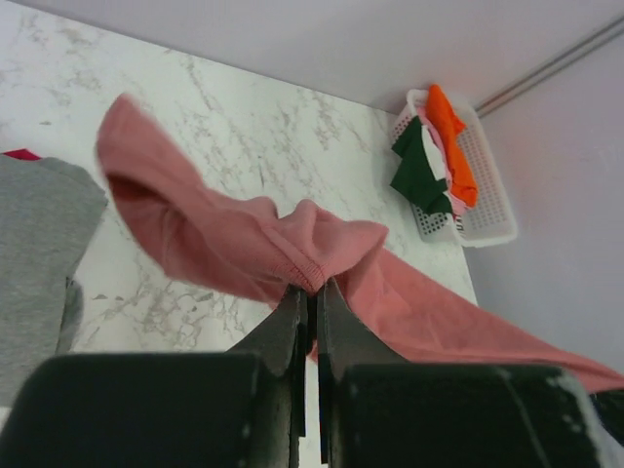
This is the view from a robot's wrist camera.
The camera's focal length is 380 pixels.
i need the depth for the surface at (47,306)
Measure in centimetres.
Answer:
about 37.8 centimetres
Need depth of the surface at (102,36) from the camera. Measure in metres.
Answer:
about 0.549 metres
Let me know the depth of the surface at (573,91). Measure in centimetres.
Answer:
about 78.6 centimetres
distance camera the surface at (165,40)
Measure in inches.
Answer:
about 23.5 inches
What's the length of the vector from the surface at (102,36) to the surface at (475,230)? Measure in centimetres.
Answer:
about 82.1 centimetres
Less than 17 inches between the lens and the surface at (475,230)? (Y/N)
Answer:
N
